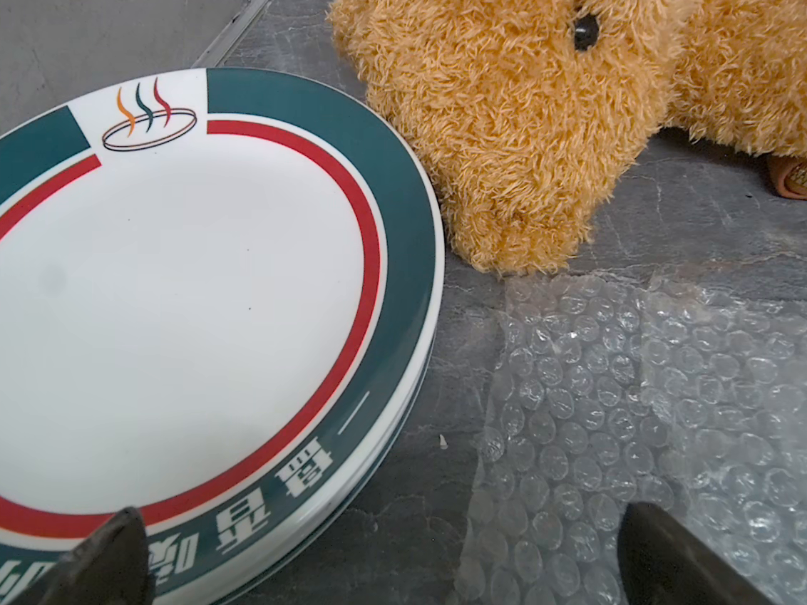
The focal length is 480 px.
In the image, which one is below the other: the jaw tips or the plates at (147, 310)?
The jaw tips.

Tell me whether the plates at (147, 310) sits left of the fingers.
Yes.

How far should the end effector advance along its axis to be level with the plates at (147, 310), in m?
Approximately 0.090 m.

